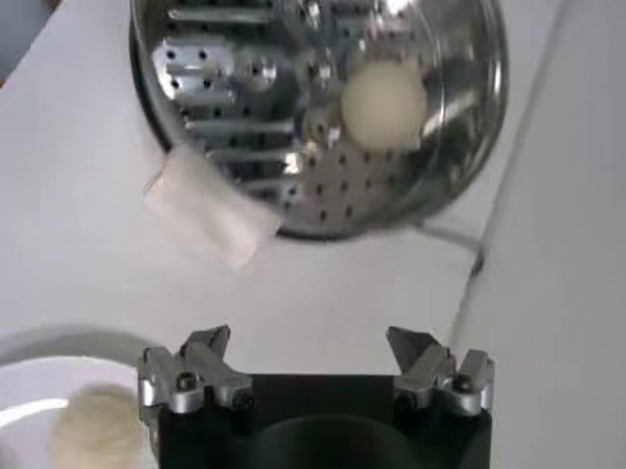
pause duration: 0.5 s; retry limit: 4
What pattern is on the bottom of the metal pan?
Rows of small holes and raised ridges
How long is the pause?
0.5 s
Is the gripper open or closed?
The gripper is open.
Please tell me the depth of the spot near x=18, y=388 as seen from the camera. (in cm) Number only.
36.6
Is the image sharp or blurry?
The image is somewhat blurry.
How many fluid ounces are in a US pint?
There are 16 US fluid ounces in a US pint.
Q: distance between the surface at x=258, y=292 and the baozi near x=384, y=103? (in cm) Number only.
25.0
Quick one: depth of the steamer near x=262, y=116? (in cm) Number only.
34.3
